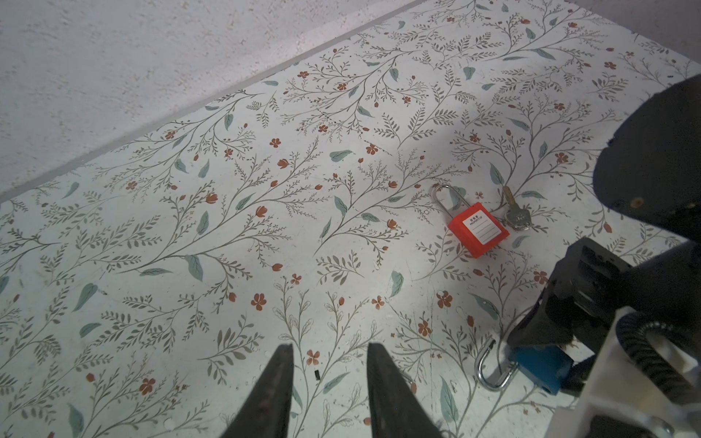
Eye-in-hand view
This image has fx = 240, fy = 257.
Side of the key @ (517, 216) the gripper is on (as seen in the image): left
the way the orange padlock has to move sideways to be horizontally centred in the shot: left.
